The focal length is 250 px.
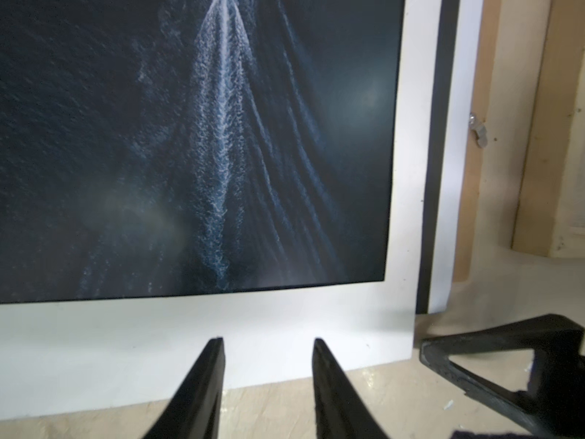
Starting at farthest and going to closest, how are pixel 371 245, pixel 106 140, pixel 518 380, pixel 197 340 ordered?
pixel 518 380 > pixel 371 245 > pixel 197 340 > pixel 106 140

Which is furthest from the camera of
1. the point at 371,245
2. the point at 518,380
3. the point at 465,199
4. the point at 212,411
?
the point at 518,380

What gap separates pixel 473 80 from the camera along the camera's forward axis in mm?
166

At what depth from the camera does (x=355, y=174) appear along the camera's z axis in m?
0.145

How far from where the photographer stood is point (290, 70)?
126 millimetres

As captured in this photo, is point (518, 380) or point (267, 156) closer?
point (267, 156)

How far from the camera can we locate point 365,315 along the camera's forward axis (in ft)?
0.519

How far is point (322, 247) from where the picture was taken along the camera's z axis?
5.61 inches

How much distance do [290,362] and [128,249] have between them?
0.348ft

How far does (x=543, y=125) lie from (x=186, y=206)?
0.237 metres

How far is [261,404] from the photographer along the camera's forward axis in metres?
0.146

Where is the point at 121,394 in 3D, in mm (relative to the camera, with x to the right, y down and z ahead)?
(-88, 83, 119)

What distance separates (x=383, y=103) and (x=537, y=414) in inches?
7.30

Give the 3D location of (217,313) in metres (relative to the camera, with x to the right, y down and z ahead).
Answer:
(-0.040, 0.046, 0.128)

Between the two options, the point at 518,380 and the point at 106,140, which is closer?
the point at 106,140

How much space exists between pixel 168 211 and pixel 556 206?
0.777 feet

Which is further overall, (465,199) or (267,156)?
(465,199)

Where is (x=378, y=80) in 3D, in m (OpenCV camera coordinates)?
(0.048, -0.074, 0.143)

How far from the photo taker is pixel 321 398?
0.081 m

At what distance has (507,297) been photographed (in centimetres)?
20.2

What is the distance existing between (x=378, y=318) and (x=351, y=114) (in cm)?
11.6

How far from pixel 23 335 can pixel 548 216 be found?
30.3 centimetres

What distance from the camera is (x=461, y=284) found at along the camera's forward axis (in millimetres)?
185
